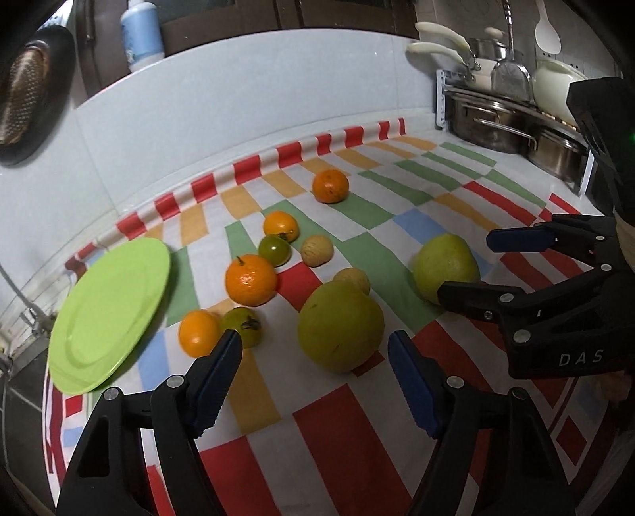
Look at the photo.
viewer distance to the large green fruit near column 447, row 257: 14 centimeters
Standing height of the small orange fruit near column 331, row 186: 3 centimeters
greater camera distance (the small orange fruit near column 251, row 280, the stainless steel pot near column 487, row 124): The stainless steel pot
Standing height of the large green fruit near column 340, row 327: 5 centimeters
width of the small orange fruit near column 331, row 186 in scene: 4 centimeters
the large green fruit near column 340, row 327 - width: 4 centimeters
